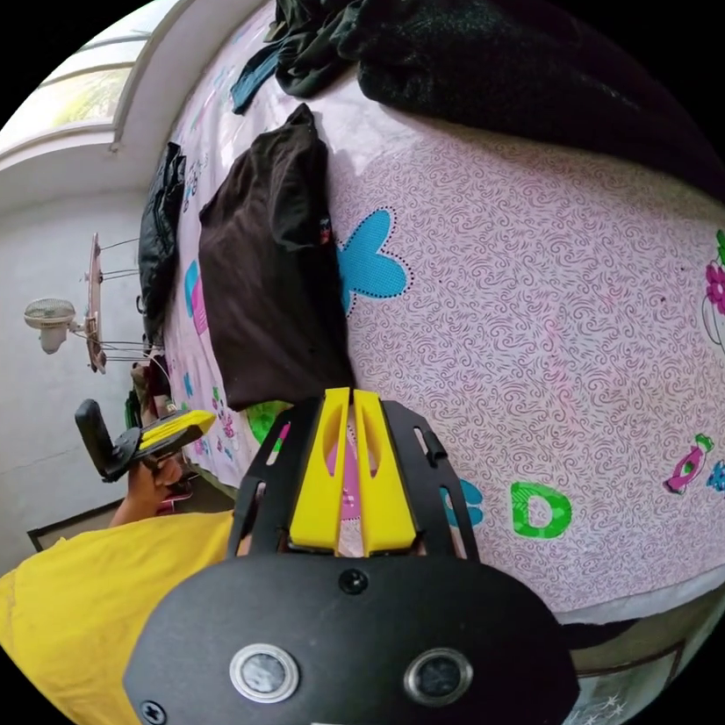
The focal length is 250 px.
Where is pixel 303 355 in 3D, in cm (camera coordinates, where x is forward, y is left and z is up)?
(28.1, 6.8, 0.9)

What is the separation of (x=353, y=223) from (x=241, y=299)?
19.0 cm

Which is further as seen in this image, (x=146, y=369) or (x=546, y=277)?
(x=146, y=369)

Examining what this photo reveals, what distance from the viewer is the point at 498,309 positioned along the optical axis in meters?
0.170

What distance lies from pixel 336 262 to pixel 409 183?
11.0 centimetres

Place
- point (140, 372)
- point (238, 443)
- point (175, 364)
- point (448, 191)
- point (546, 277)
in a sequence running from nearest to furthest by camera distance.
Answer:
point (546, 277)
point (448, 191)
point (238, 443)
point (175, 364)
point (140, 372)

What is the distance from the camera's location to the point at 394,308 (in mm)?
225

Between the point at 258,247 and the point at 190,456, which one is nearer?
the point at 258,247

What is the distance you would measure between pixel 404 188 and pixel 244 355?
30.3 cm

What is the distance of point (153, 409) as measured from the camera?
1.173 meters

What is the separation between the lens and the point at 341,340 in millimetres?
257

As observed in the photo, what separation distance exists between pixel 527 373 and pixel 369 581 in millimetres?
172

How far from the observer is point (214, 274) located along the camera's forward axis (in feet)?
1.174

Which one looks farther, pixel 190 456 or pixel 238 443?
pixel 190 456

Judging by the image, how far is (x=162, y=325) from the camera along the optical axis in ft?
3.633

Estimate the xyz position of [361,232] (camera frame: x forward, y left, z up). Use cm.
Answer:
(23.5, 0.0, 13.3)

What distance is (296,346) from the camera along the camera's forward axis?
28.3 cm

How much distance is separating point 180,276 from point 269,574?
1012 mm

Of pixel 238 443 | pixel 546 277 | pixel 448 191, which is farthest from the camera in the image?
pixel 238 443

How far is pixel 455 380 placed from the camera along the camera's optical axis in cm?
19.6

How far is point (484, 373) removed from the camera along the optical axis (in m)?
0.180

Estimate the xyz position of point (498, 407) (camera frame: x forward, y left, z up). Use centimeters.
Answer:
(17.2, -10.5, -3.2)

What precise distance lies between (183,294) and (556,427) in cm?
100.6
